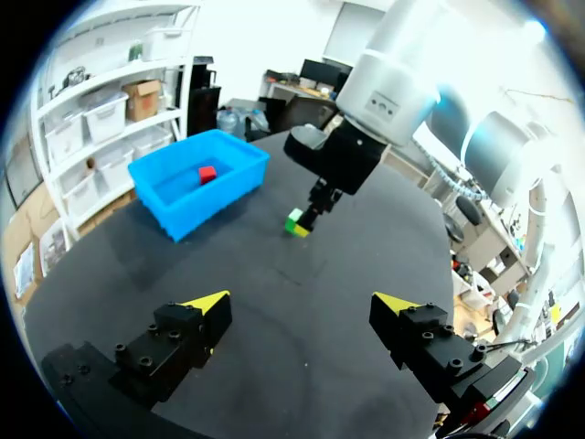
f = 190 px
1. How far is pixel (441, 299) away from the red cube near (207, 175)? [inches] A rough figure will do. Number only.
22
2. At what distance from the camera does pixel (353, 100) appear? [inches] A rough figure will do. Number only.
6
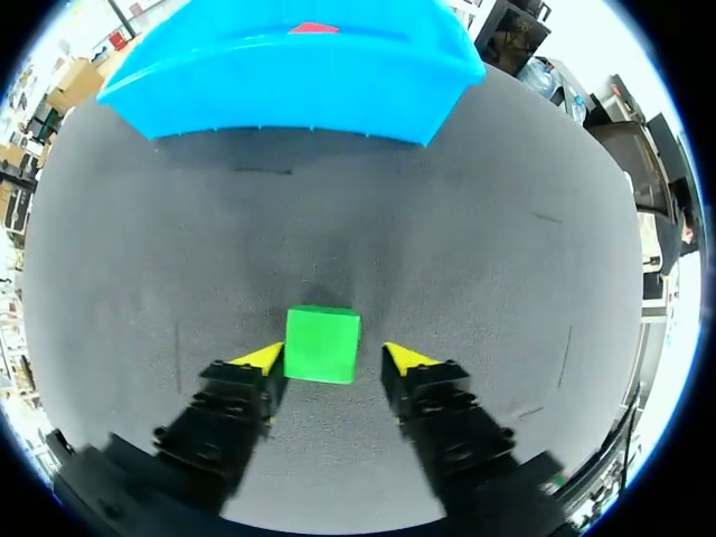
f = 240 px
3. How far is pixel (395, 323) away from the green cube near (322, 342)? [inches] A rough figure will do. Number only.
2
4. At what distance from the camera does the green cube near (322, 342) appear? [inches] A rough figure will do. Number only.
3
